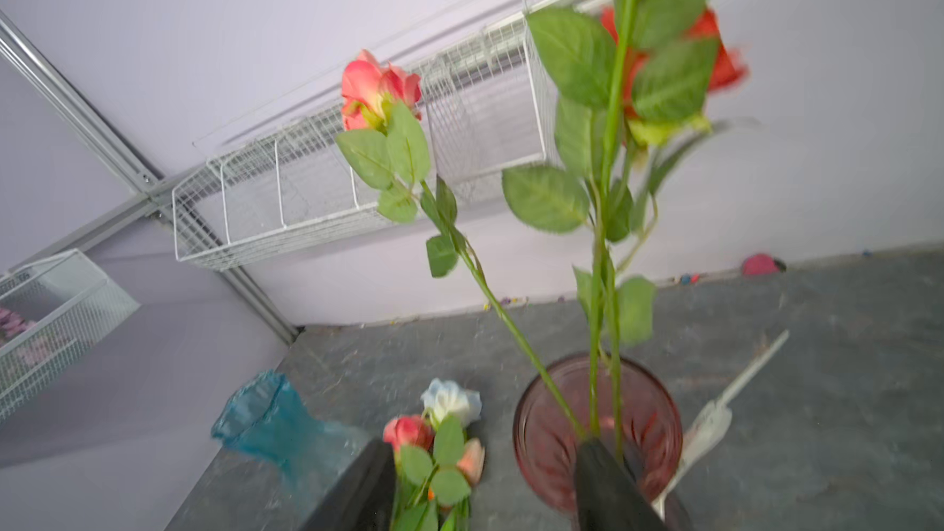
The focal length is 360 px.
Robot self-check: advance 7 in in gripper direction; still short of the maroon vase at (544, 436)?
No
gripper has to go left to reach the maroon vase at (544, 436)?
No
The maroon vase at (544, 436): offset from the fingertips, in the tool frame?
1.6 in right, 4.8 in down, 4.1 in forward
